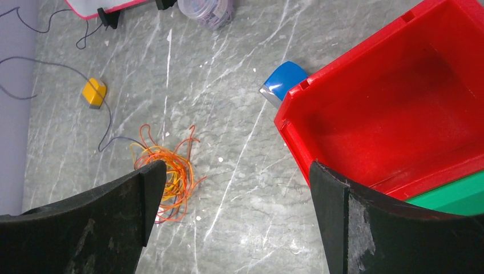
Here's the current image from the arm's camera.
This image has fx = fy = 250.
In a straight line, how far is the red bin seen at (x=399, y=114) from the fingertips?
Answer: 19.1 centimetres
